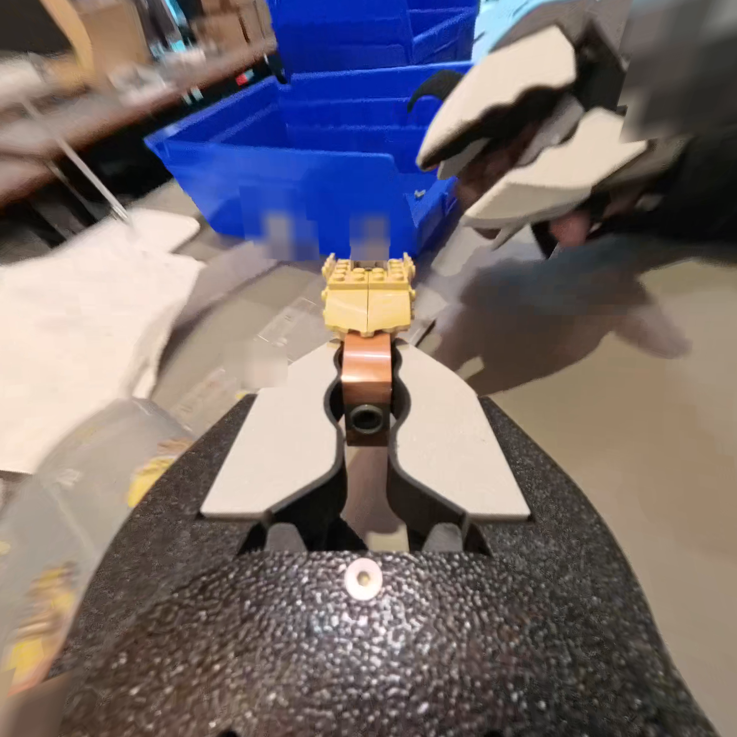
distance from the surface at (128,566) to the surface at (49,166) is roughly 176.1 cm
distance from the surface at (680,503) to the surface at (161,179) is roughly 233.2 cm
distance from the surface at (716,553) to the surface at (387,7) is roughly 65.8 cm
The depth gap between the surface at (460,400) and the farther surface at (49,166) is 105.3 cm.
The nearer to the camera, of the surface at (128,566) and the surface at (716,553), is the surface at (128,566).
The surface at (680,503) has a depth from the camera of 15.7 cm.
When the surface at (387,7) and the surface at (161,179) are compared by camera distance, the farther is the surface at (161,179).
